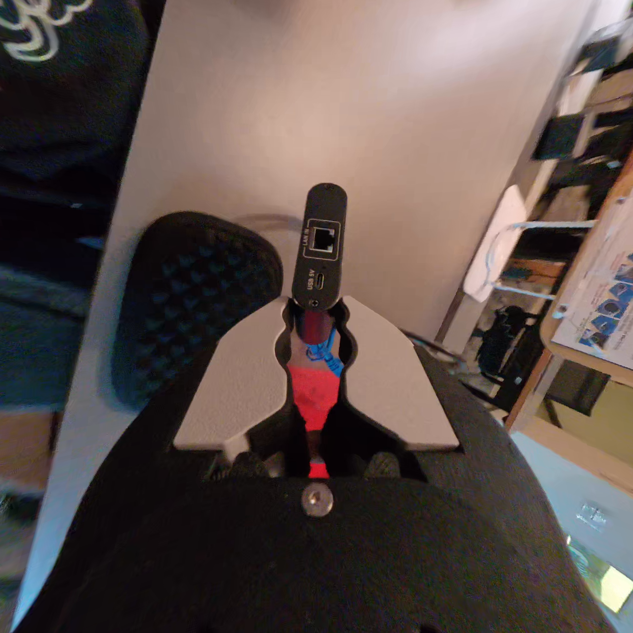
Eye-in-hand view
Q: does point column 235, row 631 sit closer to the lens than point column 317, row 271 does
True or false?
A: True.
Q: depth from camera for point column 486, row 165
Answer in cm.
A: 45.1
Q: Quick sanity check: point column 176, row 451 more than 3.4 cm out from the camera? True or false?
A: True.
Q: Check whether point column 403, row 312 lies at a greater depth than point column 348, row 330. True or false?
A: True.
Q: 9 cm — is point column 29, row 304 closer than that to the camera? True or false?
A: False.
